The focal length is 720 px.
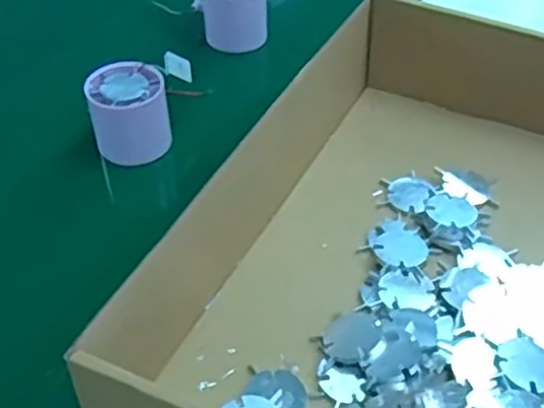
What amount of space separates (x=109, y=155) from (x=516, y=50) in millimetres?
296

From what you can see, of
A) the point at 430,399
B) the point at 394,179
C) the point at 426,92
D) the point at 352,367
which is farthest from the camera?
the point at 426,92

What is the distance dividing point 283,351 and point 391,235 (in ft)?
0.341

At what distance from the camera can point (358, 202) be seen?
0.473m

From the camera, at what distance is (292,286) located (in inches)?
16.77

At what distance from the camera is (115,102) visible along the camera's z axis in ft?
1.640

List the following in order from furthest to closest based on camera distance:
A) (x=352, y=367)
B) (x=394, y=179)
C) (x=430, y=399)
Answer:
(x=394, y=179) > (x=352, y=367) > (x=430, y=399)

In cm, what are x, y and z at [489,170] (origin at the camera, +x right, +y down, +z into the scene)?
(14.8, -2.3, 48.5)

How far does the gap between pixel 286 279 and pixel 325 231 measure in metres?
0.045

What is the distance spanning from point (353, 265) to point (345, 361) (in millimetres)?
72

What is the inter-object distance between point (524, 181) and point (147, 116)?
0.856ft

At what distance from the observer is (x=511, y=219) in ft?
1.500

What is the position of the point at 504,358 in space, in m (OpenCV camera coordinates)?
(0.119, 0.079, 0.363)

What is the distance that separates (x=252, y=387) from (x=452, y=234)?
159 mm

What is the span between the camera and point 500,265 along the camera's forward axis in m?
0.422

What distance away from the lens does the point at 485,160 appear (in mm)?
489

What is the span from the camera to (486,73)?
0.517 meters

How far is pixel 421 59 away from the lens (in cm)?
52.9

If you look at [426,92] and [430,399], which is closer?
[430,399]

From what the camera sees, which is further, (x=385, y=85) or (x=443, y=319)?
(x=385, y=85)

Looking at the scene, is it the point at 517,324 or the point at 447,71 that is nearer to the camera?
the point at 517,324

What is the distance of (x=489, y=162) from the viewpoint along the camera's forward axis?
488 mm

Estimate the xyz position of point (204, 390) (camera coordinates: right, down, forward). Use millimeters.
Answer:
(-35, 97, 375)
